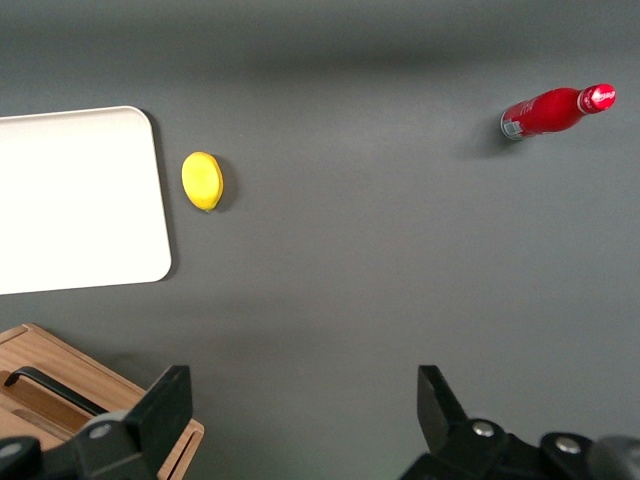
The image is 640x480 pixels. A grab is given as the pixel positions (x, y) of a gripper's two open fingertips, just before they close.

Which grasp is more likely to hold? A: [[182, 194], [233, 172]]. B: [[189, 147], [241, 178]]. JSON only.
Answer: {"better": "A", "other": "slips"}

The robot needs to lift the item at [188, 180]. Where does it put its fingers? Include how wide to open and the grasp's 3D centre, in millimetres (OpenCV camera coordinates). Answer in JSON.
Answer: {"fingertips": [[179, 165], [231, 196]], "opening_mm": 89, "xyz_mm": [-179, -90, 579]}

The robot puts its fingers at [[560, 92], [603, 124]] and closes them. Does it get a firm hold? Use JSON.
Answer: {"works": true}

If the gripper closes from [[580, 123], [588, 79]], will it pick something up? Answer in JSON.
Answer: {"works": true}

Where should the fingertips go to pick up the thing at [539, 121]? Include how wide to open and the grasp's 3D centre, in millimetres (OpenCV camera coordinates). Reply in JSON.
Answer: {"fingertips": [[581, 67], [582, 136]], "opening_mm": 73, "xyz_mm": [284, -152, 421]}

